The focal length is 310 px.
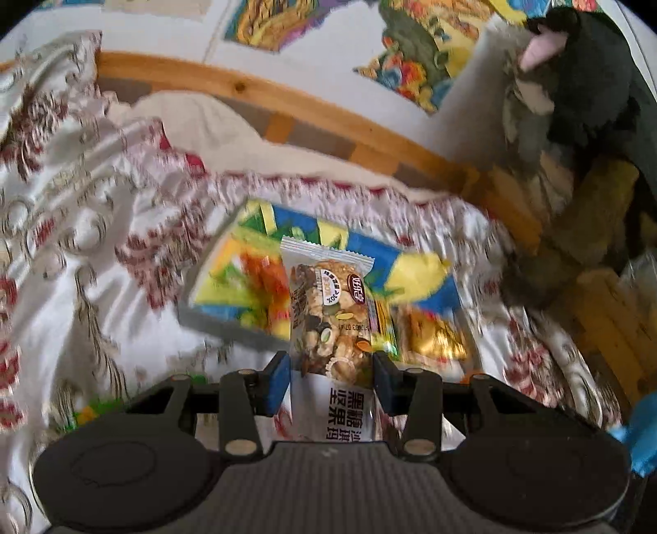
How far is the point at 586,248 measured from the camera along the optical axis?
1.192ft

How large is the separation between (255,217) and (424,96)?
1.681ft

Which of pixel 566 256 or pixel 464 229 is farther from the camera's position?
pixel 464 229

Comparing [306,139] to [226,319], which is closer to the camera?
[226,319]

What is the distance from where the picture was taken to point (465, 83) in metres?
0.584

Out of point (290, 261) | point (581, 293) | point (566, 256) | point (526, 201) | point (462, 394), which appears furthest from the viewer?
point (526, 201)

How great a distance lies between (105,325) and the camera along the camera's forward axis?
228mm

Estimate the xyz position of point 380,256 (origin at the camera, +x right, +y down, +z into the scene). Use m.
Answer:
(0.081, -0.048, 0.498)

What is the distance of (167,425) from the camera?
0.206 ft

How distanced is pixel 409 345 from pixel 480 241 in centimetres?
33.9

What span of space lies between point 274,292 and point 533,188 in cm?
59.1

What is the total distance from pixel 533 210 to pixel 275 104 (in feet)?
1.955

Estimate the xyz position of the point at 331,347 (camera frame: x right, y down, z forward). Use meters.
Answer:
(0.000, 0.029, 0.141)

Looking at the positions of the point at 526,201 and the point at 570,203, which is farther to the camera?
the point at 526,201

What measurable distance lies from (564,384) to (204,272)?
55.6 centimetres

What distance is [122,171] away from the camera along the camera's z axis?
33.8 centimetres

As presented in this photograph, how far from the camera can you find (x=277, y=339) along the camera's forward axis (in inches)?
11.09

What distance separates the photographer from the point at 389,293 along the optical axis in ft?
1.472

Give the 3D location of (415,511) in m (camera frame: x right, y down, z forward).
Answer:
(0.015, 0.040, 0.042)

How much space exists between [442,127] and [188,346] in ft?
2.443

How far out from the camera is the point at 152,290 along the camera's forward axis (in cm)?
28.0

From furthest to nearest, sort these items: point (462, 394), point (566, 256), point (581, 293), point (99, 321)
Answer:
point (581, 293) → point (566, 256) → point (99, 321) → point (462, 394)

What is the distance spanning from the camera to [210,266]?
13.66 inches
